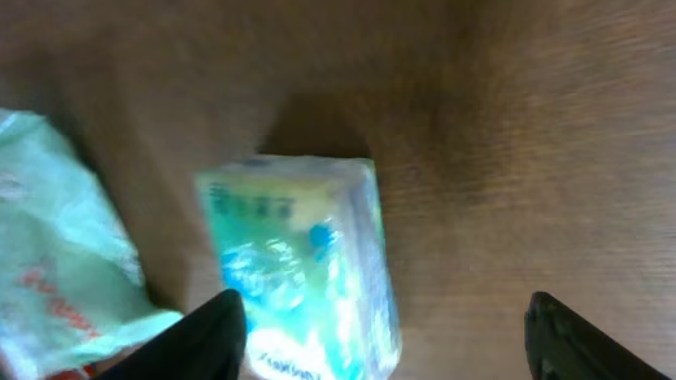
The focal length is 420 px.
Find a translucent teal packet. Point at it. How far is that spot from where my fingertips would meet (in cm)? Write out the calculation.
Where the fingertips would meet: at (382, 313), depth ≈ 9.5 cm
Translucent teal packet: at (292, 210), depth ≈ 11.0 cm
Forward = object depth - fingertip depth = 11.0 - 9.5 = 1.5 cm
Right of the fingertips ≈ -2.3 cm
Down from the fingertips ≈ -2.1 cm
Total distance = √(forward² + right² + down²) = √(1.5² + (-2.3)² + (-2.1)²) = 3.5 cm
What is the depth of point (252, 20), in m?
0.134
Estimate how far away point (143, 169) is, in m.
0.178
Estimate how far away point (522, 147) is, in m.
0.115
